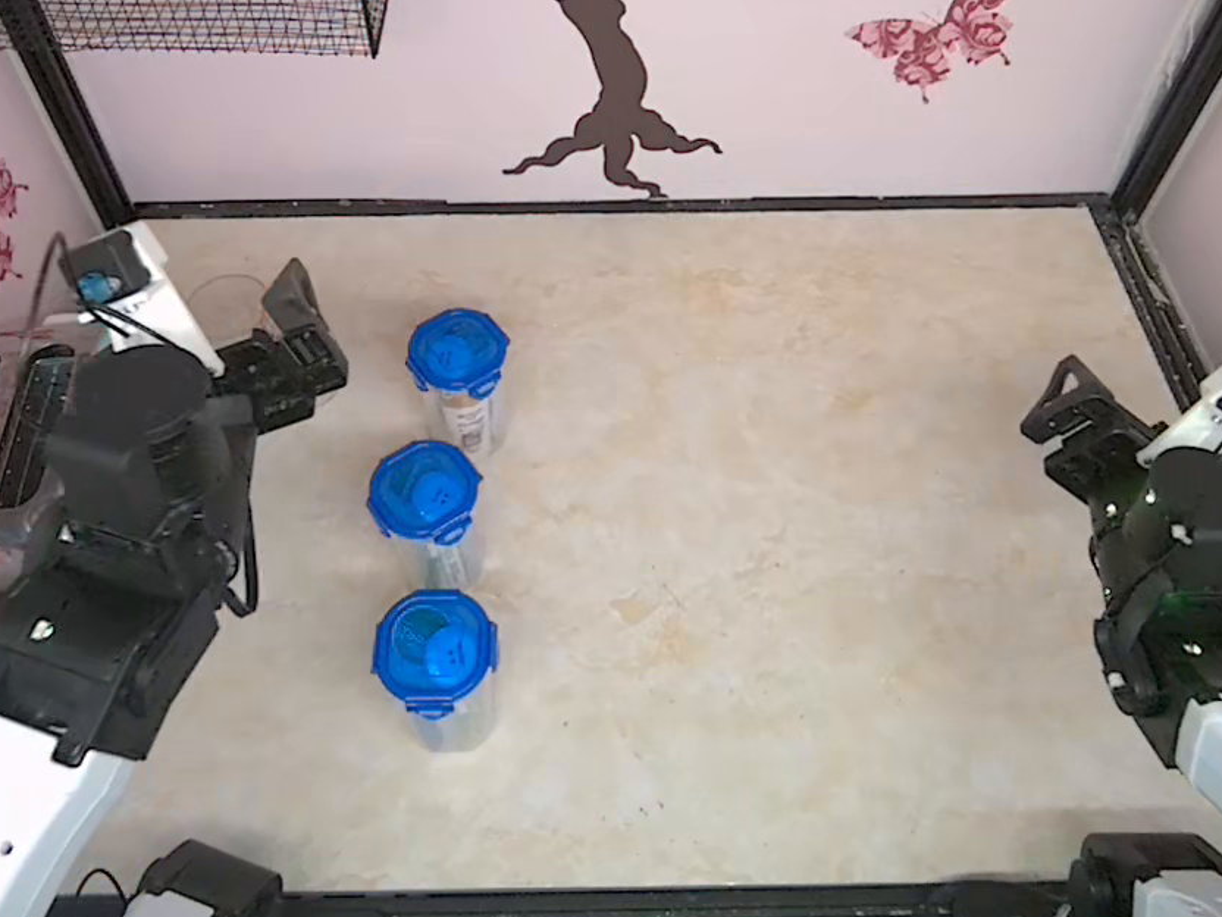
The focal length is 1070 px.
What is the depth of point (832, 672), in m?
0.897
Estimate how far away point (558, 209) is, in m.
1.247
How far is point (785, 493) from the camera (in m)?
0.997
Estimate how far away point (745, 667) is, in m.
0.899
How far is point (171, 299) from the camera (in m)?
0.557
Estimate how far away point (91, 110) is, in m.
1.168
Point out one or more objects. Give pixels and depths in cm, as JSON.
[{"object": "far blue lid container", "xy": [461, 357], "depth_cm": 92.2}]
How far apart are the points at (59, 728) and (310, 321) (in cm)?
23.8
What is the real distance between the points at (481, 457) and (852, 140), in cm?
57.4
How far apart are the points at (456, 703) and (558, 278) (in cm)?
53.7
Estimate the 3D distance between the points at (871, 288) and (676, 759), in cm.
54.7
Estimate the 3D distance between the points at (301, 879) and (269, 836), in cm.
4.1
